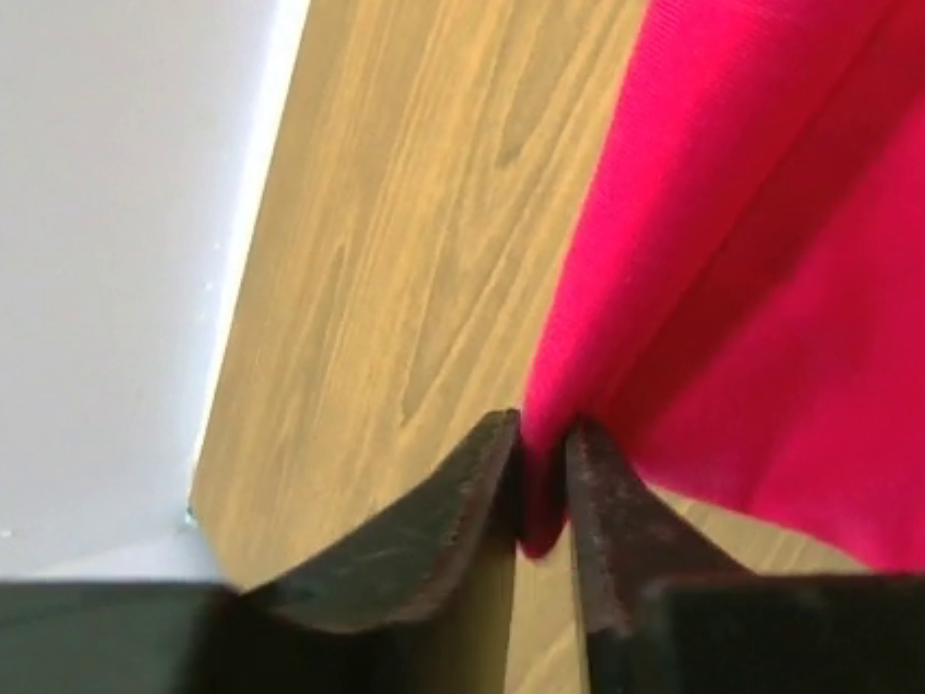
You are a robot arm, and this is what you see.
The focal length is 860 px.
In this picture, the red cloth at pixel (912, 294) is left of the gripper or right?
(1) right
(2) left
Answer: 1
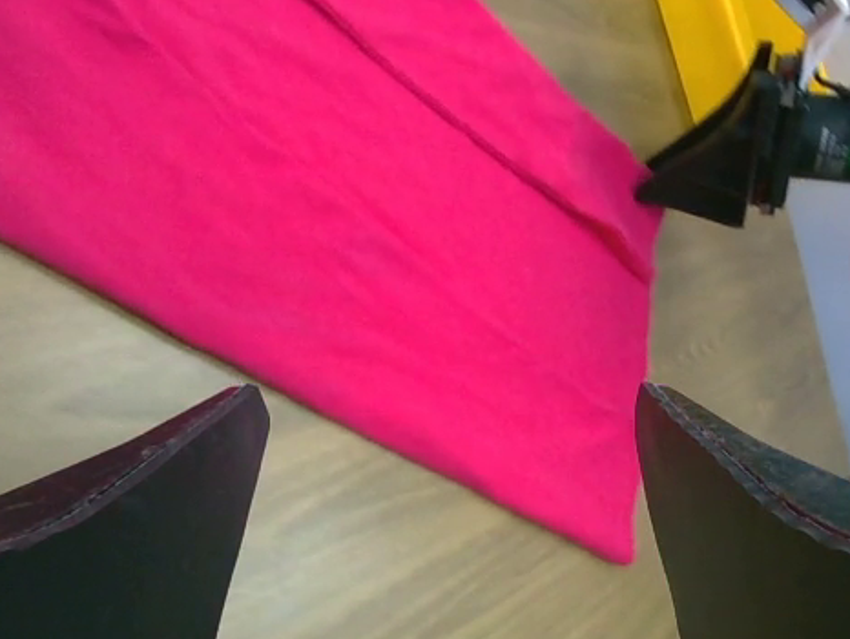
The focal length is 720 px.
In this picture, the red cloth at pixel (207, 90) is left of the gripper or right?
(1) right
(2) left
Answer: 2
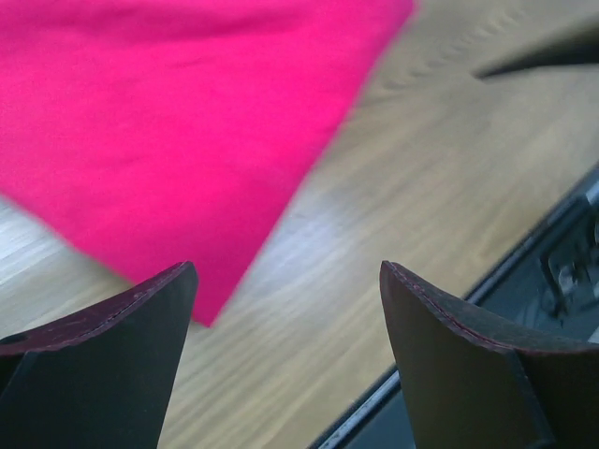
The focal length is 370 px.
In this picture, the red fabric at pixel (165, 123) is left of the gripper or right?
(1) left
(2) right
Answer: 1
